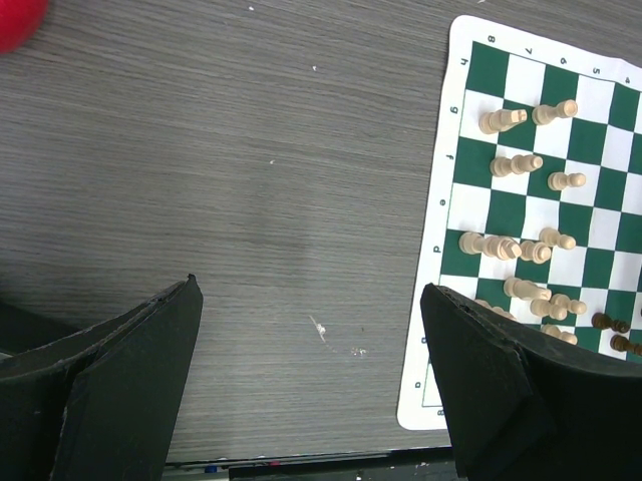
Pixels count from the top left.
Which way the dark brown pawn at (600, 321) moves to reach the board at (503, 67), left or right in the image: left.
The sideways direction that takes the gripper toward the red fruit at (18, 24) is left.
Pushing the board at (503, 67) to the red fruit at (18, 24) moves it, in depth from the camera, closer
the dark brown pawn at (600, 321) is the destination; in depth from the camera, the red fruit at (18, 24) goes farther
